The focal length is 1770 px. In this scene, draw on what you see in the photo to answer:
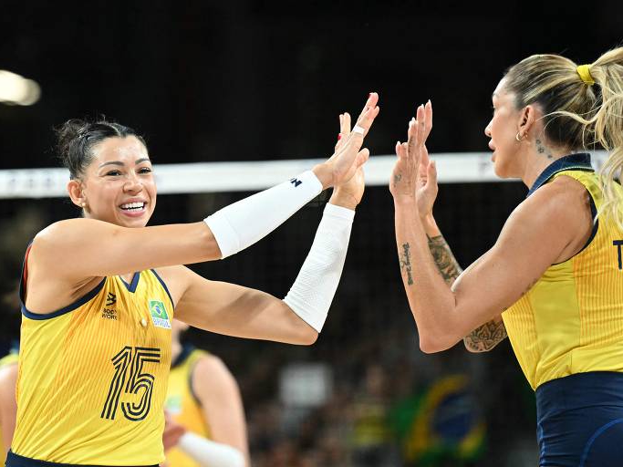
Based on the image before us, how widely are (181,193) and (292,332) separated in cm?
1427

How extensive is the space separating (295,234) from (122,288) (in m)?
14.1

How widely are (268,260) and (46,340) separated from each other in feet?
49.4

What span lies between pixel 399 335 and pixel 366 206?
12.7 ft

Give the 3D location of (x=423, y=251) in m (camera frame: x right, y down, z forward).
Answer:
(0.34, 0.05, 5.35)

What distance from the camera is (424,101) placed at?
21230mm

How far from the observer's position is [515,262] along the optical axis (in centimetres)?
499

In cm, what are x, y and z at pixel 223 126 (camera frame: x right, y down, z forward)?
(-115, -141, 2329)

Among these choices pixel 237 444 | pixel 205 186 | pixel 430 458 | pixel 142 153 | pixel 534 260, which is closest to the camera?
pixel 534 260

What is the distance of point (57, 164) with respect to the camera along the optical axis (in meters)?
20.2

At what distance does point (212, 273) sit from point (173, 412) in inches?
366

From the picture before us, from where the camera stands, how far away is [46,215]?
21.0m

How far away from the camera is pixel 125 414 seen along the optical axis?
547cm

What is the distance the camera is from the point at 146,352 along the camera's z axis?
564cm

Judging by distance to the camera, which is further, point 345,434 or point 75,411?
point 345,434

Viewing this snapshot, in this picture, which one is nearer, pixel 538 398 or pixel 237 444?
pixel 538 398

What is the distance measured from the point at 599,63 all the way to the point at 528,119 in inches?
11.1

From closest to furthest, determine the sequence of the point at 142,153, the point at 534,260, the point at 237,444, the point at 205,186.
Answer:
the point at 534,260
the point at 142,153
the point at 237,444
the point at 205,186

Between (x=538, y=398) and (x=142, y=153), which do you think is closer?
(x=538, y=398)

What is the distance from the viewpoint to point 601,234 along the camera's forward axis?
5.08 metres

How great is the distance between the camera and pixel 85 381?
5393 mm

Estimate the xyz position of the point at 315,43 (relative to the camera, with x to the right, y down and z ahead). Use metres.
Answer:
(0.05, -2.50, 23.19)

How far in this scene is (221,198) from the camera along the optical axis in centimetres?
2014
